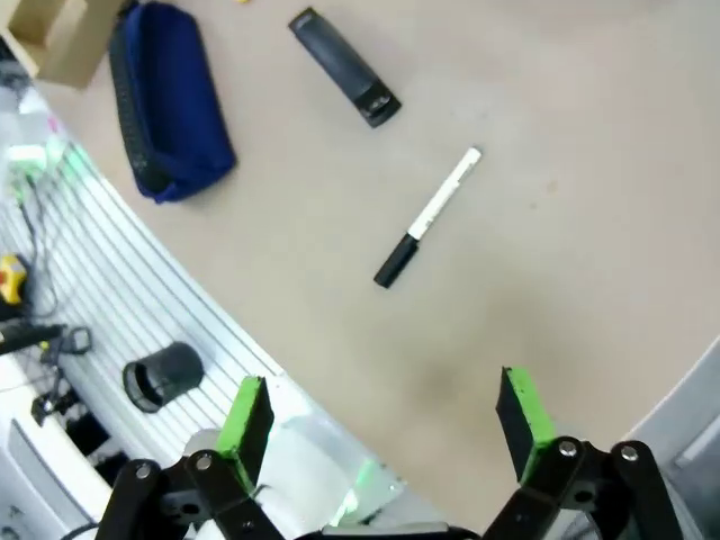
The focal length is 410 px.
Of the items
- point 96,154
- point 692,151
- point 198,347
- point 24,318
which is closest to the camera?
point 692,151

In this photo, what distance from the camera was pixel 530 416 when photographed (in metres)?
0.11

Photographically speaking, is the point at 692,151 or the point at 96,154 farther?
the point at 96,154

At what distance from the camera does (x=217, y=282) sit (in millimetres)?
388

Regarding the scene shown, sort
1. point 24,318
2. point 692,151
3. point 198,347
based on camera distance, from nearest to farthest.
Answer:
point 692,151 < point 198,347 < point 24,318

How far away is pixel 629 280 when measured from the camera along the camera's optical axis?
29.5cm

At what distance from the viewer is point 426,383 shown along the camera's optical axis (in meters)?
0.35

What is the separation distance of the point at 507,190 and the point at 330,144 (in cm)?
15.5

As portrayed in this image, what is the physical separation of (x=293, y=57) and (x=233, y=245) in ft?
0.61

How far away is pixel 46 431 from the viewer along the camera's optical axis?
0.58m

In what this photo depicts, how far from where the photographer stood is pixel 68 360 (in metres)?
0.66

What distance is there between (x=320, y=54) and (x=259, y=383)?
26.6 centimetres

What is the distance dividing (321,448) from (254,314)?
23.1 cm

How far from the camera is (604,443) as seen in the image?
1.052ft

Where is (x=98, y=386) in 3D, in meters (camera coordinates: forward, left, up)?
(0.650, 0.496, -0.202)

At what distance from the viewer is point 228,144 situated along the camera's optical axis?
1.175 feet

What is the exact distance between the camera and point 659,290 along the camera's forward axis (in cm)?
28.8

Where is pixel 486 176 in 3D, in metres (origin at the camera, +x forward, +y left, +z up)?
(0.314, -0.102, 0.084)

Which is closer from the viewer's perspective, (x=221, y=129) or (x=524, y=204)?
(x=524, y=204)

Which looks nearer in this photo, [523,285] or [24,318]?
[523,285]

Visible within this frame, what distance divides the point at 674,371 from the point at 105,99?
2.243 feet

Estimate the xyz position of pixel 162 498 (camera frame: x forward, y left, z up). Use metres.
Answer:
(0.085, 0.050, -0.055)
